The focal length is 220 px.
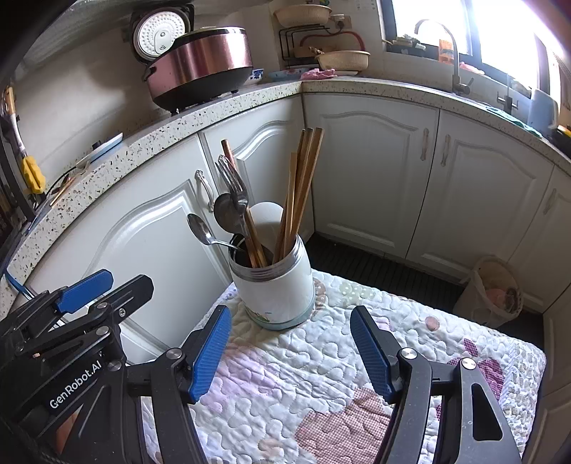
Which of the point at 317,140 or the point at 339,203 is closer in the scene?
the point at 317,140

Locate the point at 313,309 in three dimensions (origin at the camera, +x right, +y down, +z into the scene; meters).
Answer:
(0.038, 0.083, 0.315)

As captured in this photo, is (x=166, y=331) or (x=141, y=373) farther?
(x=166, y=331)

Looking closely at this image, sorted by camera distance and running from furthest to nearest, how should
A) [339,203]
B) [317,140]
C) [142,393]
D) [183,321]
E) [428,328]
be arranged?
[339,203], [183,321], [428,328], [317,140], [142,393]

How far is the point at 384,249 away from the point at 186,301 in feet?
2.69

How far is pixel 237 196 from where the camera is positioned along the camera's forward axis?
0.766ft

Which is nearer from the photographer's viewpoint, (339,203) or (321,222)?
(339,203)

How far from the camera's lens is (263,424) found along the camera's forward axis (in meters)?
0.21

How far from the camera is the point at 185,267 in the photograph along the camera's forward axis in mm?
465

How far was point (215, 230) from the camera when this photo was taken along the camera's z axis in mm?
519

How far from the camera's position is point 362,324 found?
9.5 centimetres

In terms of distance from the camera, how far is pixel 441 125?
44.2cm

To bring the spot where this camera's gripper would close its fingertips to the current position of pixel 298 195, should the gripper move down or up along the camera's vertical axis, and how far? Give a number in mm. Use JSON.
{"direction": "up", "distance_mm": 98}

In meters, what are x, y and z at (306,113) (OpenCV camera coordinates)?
(0.066, -0.492, 0.664)

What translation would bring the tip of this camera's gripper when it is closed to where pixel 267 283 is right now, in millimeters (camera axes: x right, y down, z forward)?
(-21, -5, 98)

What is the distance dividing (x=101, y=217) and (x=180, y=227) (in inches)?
7.08

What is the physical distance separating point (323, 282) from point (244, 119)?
42.6cm

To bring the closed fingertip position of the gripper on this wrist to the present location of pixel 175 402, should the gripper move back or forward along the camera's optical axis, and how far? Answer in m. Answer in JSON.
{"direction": "back", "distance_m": 0.080}

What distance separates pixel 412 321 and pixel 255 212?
25.9 cm

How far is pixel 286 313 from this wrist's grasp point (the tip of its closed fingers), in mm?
148

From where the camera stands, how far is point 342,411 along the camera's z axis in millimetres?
208

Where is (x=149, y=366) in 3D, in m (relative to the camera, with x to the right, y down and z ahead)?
(-0.054, 0.044, 0.066)

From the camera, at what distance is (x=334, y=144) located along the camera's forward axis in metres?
0.71

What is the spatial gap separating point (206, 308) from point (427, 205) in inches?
31.44

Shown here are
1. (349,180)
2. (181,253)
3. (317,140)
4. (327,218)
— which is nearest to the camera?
(317,140)

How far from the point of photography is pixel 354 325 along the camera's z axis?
0.350ft

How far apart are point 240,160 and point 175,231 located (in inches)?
9.40
